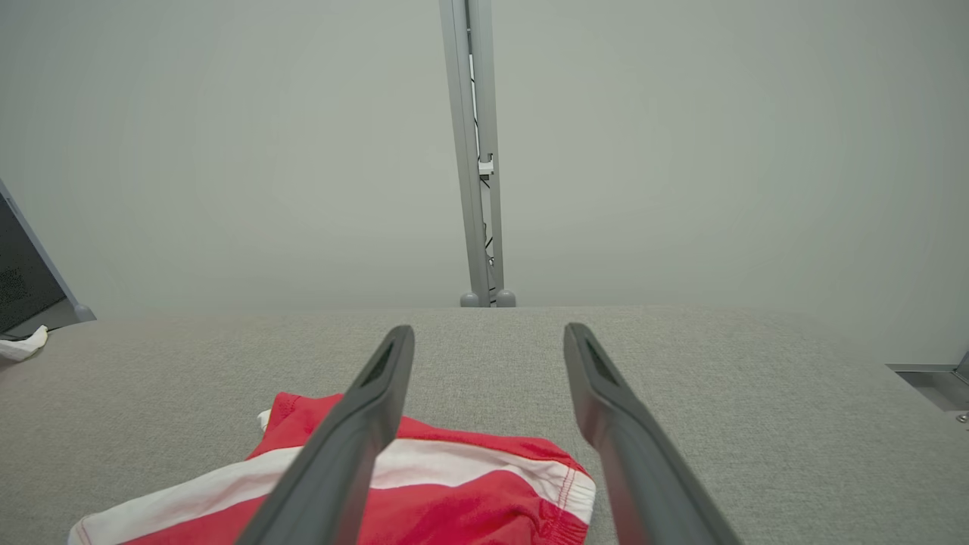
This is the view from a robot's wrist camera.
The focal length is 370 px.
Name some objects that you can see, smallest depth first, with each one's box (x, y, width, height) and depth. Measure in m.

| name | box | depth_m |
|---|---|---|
| red and white striped shirt | [68, 393, 527, 152] | 0.189 |
| gray metal post | [468, 0, 47, 307] | 0.549 |
| gray metal post | [440, 0, 51, 307] | 0.553 |

